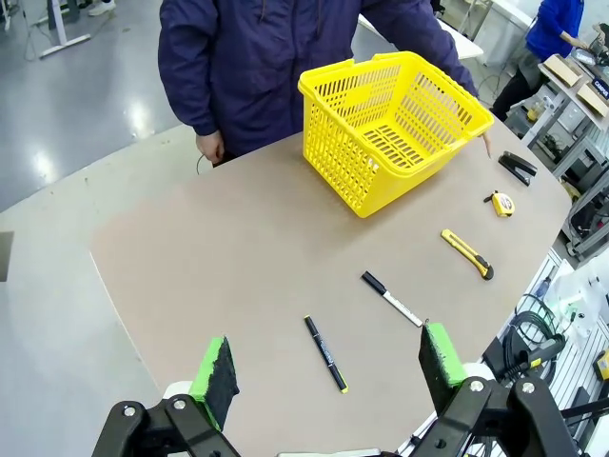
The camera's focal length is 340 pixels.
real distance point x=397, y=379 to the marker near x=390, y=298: 5.5 inches.
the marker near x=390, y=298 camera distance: 23.0 inches.
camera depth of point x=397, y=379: 20.6 inches.
